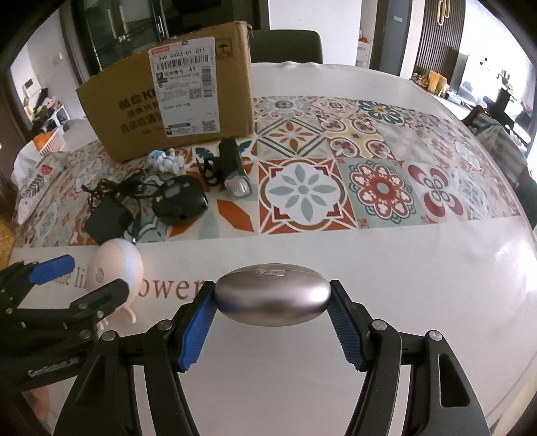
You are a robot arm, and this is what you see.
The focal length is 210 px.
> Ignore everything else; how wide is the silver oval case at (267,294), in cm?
Roughly 3 cm.
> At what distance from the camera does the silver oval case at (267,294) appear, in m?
Roughly 0.09 m.
